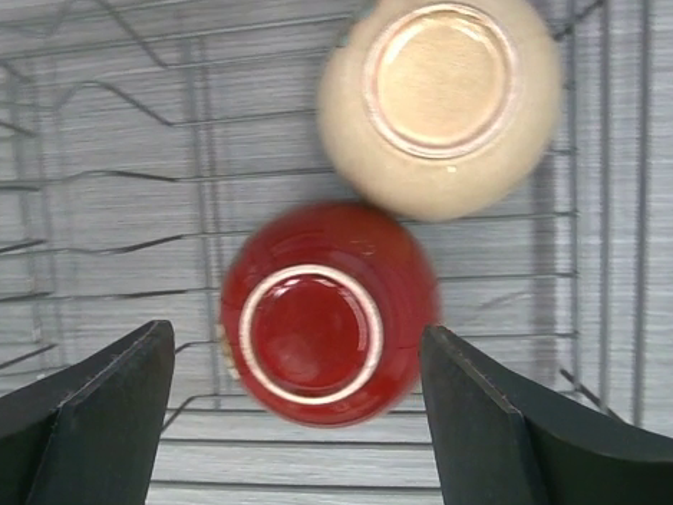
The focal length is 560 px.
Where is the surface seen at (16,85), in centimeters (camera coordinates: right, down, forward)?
(-19.5, -10.2, 33.3)

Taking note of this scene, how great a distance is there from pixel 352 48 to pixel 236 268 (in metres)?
0.11

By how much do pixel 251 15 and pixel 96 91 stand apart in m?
0.10

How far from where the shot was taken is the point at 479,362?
0.374 ft

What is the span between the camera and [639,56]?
29.0 cm

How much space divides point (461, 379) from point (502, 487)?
0.03 m

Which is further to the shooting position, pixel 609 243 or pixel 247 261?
pixel 609 243

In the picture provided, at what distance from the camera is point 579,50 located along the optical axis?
0.29 metres

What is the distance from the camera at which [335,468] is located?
12.97 inches

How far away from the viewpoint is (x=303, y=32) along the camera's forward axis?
31.0 cm

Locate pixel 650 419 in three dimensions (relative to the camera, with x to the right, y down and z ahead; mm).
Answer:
(167, 89, 305)

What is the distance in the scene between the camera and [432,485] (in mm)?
323

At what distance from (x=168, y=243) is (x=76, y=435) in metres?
0.26

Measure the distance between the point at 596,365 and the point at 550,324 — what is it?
0.03 m

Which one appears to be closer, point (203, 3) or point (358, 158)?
point (358, 158)

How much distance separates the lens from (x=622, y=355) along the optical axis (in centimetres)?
30.4

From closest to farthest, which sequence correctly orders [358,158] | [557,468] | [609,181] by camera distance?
[557,468] < [358,158] < [609,181]

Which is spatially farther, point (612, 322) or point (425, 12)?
point (612, 322)

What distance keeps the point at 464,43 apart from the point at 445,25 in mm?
10

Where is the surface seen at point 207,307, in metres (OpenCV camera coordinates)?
(-0.077, 0.033, 0.330)

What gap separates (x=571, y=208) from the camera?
0.30m

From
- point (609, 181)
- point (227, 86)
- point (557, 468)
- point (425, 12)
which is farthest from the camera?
point (227, 86)

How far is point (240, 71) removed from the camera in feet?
1.04
